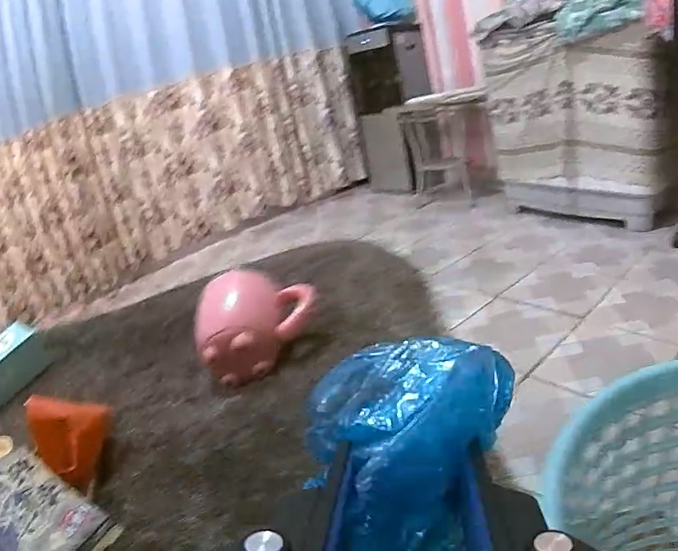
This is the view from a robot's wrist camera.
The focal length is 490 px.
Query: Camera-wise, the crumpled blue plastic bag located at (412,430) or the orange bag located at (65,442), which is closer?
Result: crumpled blue plastic bag
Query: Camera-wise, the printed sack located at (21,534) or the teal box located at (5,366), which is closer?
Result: printed sack
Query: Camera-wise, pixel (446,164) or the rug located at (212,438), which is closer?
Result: rug located at (212,438)
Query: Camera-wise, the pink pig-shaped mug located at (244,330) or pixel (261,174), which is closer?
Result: pink pig-shaped mug located at (244,330)
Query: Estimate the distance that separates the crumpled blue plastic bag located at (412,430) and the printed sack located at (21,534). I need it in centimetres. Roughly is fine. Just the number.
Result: 29
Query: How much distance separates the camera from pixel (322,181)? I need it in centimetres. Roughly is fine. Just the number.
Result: 315
